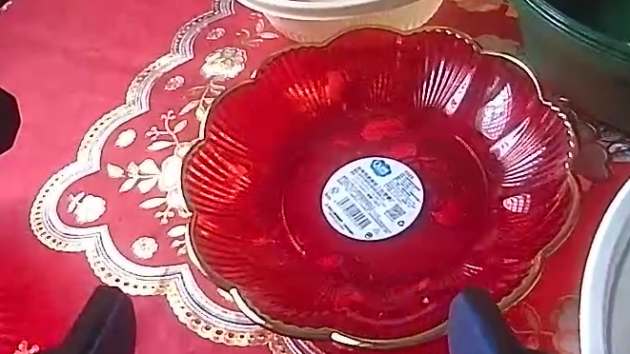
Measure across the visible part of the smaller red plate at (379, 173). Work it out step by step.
Real span ≈ 15.9 cm
Edge pixels: (183, 187), (576, 187)
Apparent span = 576 - 183 = 393 px
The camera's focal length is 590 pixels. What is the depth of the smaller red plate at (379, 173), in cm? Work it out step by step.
Distance from the camera = focal length · real span / apparent span = 590 · 15.9 / 393 = 23.9 cm
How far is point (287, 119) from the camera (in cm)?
28.2
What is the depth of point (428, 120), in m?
0.273
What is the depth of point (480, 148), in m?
0.252
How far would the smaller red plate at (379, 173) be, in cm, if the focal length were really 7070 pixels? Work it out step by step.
Distance from the camera = focal length · real span / apparent span = 7070 · 15.9 / 393 = 286.0 cm
